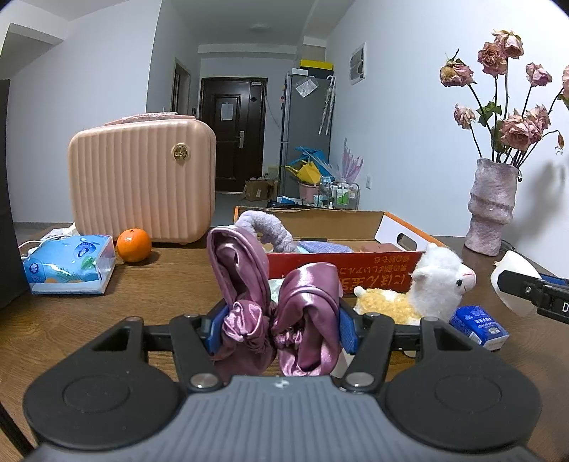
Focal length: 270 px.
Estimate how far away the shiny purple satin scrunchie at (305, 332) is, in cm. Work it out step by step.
Real size ~ 3.1 cm
Edge pixels: (274, 317), (338, 320)
Size in the image = sqrt((338 - 274)**2 + (320 - 317)**2) = 64 px
Depth = focal length * real size / size in the image = 270 * 3.1 / 64 = 13.1 cm
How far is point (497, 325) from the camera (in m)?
0.236
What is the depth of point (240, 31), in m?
3.032
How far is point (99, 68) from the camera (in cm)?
185.5
